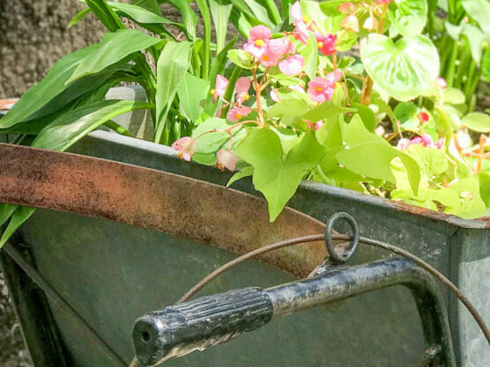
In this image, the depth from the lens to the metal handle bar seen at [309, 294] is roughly 1158 mm.
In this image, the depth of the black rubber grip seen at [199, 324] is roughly 1106 mm.
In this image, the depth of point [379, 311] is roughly 1271 mm.
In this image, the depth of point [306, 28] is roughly 1391 mm.
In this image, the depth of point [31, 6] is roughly 1851 mm.
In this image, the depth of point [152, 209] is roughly 1306 mm.
